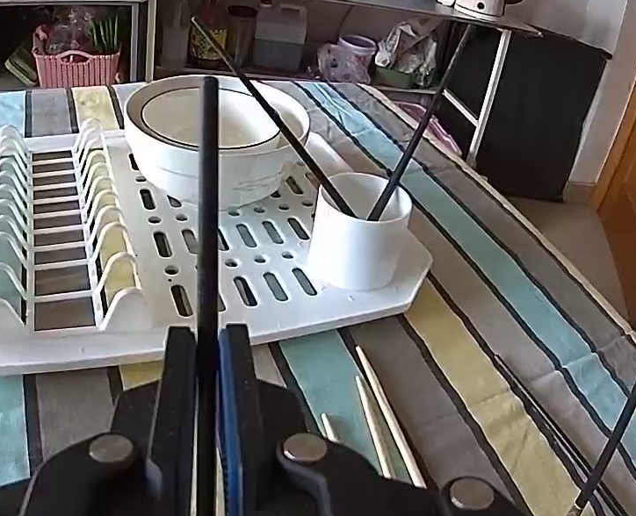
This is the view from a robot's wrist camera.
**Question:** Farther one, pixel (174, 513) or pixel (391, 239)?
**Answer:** Pixel (391, 239).

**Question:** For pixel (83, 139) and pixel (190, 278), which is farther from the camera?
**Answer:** Pixel (83, 139).

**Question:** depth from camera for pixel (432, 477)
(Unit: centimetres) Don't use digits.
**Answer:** Twenty-eight centimetres.

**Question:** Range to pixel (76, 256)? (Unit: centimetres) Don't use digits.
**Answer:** Thirty-four centimetres.

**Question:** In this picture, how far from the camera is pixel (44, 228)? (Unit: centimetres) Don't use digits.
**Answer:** Thirty-six centimetres.

